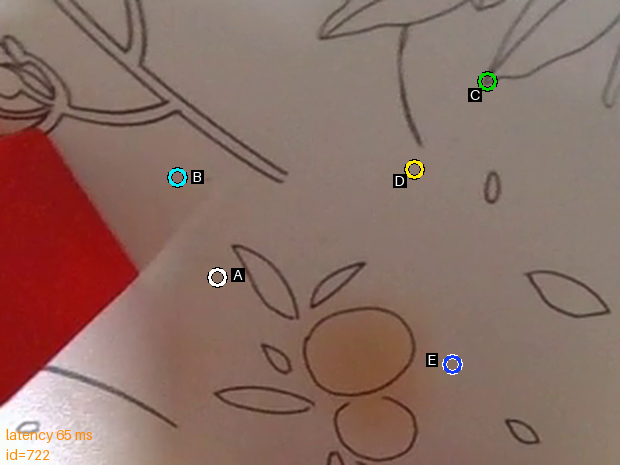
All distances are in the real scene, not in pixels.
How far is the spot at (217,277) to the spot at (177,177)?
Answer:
The distance is about 1.2 cm.
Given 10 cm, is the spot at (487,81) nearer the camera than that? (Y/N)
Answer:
Y.
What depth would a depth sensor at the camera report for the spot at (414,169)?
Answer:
Estimated at 8.1 cm.
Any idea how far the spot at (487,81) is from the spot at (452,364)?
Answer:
I'd say 3.2 cm.
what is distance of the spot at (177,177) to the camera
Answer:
8.4 cm.
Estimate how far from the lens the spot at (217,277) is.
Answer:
Depth: 8.7 cm.
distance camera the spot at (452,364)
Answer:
8.6 cm, roughly.
